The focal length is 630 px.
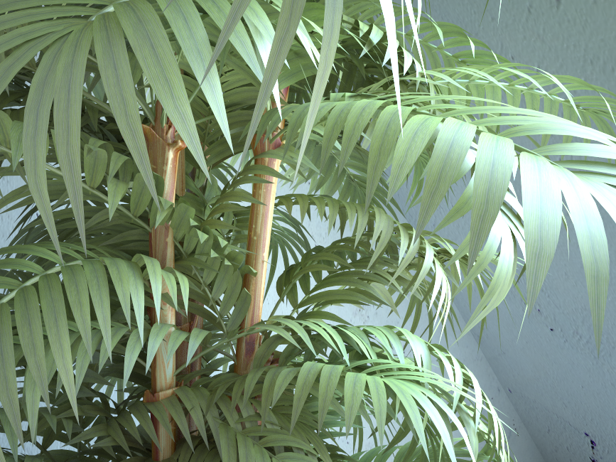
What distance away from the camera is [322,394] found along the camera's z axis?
0.48 m

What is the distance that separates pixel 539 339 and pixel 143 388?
4.80 ft

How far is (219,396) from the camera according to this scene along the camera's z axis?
22.3 inches

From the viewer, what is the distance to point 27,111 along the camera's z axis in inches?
9.9

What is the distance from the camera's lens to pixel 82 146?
1.71ft

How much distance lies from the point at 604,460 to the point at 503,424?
13.8 inches

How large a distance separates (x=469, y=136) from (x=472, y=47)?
0.50 metres

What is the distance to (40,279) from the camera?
1.53 feet

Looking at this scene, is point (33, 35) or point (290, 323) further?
point (290, 323)

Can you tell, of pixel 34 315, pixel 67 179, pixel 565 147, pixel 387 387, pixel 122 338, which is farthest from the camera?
pixel 122 338

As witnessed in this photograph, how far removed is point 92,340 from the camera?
53 cm

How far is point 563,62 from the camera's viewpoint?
1246mm

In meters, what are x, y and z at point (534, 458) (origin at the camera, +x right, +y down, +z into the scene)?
(0.85, 0.86, 2.43)

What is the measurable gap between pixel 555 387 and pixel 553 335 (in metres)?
0.27

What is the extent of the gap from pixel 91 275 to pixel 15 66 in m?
0.25

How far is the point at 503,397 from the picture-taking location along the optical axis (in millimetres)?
2341

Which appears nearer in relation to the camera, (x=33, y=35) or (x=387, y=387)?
(x=33, y=35)

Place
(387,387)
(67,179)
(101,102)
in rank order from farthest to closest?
(387,387), (101,102), (67,179)

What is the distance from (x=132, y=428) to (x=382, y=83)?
1.41 ft

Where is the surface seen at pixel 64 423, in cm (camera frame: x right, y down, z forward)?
(-23, 18, 58)

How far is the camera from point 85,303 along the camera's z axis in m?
0.45

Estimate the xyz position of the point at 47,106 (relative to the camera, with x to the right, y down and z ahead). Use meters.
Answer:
(-0.11, -0.05, 0.25)
